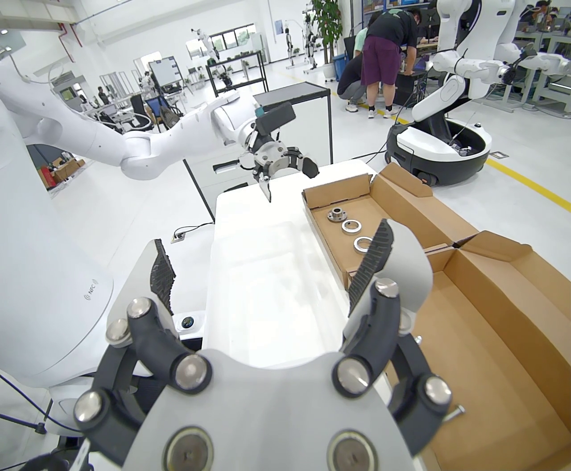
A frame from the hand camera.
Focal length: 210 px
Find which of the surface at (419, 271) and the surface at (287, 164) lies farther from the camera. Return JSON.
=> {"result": "surface at (287, 164)"}
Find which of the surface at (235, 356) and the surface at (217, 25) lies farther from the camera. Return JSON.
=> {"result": "surface at (217, 25)"}
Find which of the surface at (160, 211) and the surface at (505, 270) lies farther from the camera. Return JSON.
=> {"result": "surface at (160, 211)"}
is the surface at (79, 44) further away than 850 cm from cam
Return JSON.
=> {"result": false}
